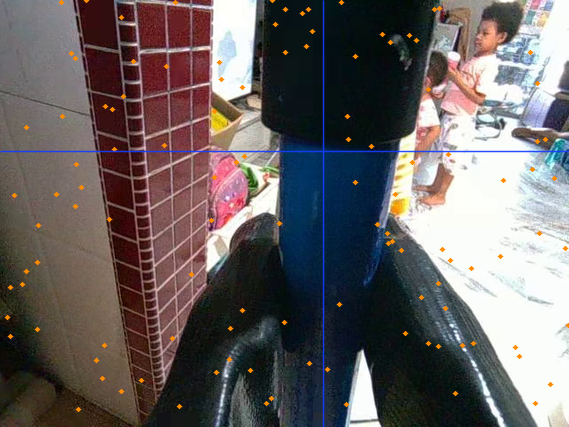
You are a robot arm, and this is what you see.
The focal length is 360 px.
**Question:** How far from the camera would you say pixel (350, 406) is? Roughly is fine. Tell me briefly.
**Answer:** Somewhere near 4 in.

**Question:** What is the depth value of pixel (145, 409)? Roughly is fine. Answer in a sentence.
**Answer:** The depth is 29 in.

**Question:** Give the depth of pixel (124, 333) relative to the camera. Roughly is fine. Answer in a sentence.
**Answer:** It's 25 in away.

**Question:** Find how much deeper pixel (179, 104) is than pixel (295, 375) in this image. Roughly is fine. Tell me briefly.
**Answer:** Around 16 in, I think.

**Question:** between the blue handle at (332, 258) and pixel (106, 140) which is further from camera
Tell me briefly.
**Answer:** Probably pixel (106, 140).

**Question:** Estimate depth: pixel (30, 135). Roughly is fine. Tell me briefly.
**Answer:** Around 20 in.

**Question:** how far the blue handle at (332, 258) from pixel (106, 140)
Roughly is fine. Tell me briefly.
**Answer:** Close to 18 in.

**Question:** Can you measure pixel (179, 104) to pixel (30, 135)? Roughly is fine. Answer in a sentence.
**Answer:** I'd say 9 in.

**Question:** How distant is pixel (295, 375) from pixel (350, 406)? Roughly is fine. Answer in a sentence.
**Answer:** I'd say 1 in.

